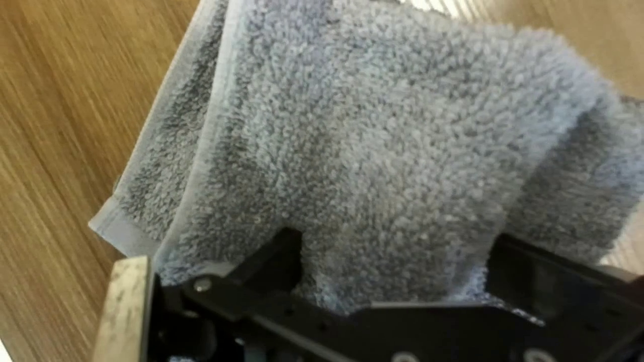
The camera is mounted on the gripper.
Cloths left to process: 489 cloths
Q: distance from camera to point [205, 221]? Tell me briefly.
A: About 15.1 centimeters.
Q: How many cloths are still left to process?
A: There are 489 cloths left to process.
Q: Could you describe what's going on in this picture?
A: A grey, fluffy cloth lies bunched or folded on a surface with a wood grain. Black gripper parts with visible screws reach in from the bottom edge, close to the fabric. A pale wooden-looking piece also shows near the lower left.
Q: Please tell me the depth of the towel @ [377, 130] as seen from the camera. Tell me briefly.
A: Around 12.9 centimeters.
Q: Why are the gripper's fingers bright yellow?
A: They're black, not yellow.
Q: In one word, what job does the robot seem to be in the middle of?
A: Folding
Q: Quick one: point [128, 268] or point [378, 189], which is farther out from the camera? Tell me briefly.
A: Point [378, 189] is the farther one.
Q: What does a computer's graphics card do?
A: It processes and produces the images that are shown on the screen.
